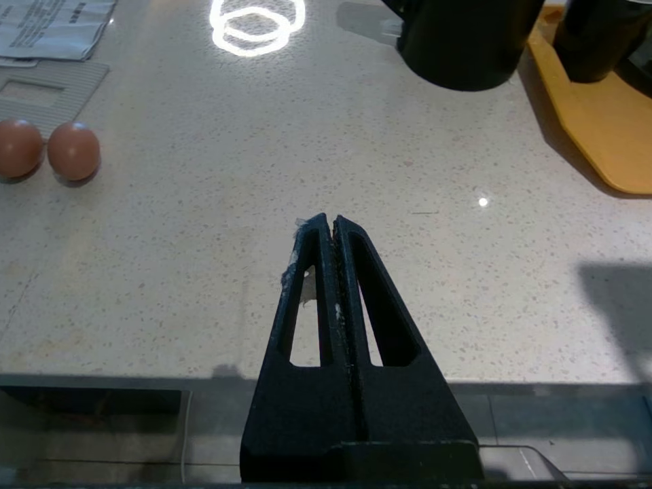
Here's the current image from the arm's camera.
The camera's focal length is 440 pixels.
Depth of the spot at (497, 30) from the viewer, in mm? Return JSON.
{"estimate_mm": 449}
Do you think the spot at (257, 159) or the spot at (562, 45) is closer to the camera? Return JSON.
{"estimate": "spot at (257, 159)"}
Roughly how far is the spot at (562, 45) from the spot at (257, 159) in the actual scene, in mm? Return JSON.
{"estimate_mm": 361}
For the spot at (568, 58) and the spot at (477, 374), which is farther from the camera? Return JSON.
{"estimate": "spot at (568, 58)"}
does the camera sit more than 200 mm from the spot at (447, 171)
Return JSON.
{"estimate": true}
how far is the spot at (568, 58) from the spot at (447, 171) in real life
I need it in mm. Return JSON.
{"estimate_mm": 210}
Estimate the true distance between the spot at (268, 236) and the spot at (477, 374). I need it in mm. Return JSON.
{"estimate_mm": 198}
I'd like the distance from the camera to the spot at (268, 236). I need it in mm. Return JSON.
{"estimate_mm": 381}
